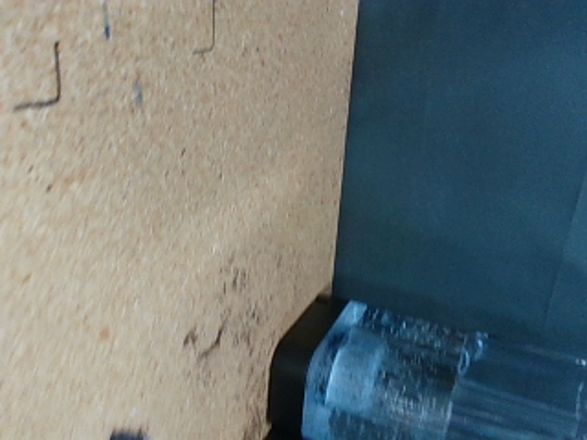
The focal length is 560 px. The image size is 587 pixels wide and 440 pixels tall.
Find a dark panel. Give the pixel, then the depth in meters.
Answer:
[477, 147], 0.457 meters

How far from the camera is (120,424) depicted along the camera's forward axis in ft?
0.846

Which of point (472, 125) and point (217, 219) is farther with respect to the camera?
point (472, 125)

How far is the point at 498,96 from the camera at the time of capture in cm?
43.9

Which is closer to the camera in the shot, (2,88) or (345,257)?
(2,88)

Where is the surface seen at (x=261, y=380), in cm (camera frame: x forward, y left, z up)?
(41.9, 3.0, -12.1)

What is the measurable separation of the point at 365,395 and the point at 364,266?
135mm

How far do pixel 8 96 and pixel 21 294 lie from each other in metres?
0.065

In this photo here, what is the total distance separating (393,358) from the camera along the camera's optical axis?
0.455 m

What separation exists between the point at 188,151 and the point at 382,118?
25.4 cm

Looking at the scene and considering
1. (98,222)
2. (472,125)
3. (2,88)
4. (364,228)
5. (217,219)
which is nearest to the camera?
(2,88)

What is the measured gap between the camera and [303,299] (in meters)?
0.479

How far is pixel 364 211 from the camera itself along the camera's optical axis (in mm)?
518

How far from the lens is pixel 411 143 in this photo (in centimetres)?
47.9

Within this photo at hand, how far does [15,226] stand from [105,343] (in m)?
0.075

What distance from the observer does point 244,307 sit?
0.365 metres

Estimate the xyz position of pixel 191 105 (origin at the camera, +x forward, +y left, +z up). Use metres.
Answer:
(0.262, 0.052, 0.052)

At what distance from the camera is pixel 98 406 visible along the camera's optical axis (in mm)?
240
